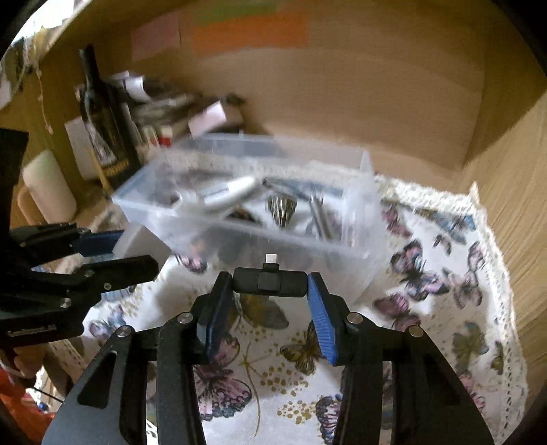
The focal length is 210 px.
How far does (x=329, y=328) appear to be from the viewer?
0.074 meters

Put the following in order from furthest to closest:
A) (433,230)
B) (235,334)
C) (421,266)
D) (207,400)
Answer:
(433,230) > (421,266) > (235,334) > (207,400)

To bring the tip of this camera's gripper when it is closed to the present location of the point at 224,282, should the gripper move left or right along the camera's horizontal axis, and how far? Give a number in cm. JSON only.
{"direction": "left", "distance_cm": 2.5}

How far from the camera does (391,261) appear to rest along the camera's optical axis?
0.659 feet

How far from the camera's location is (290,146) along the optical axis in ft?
0.841

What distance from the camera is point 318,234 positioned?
0.232 meters

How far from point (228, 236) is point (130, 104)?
0.308 meters

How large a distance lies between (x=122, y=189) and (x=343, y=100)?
337 millimetres

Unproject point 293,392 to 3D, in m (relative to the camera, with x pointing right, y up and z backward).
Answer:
(0.019, -0.124, -0.123)

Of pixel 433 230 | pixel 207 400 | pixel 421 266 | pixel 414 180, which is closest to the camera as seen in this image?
pixel 207 400

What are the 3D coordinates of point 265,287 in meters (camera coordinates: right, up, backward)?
(-0.002, -0.034, -0.118)

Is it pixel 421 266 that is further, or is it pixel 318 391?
pixel 421 266

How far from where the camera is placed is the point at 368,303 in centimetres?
17.1

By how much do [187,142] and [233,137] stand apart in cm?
7.4

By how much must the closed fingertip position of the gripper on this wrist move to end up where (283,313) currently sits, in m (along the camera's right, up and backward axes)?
(0.012, -0.037, -0.041)

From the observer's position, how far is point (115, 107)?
23.2 cm

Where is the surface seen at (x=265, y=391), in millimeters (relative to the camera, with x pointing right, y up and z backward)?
(-2, -123, -124)

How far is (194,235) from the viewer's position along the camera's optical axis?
17.3cm

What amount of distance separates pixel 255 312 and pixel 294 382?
7.0 centimetres

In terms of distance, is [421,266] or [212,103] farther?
[212,103]

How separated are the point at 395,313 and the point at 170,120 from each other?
0.393m

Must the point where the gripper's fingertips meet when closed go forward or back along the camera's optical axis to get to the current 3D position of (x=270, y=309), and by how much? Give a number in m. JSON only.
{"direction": "forward", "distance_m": 0.044}

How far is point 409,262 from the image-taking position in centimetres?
19.7

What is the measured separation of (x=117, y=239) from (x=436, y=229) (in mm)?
365

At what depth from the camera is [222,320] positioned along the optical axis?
0.088 m

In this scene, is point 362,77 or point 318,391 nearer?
point 318,391

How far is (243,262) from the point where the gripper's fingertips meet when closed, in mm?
58
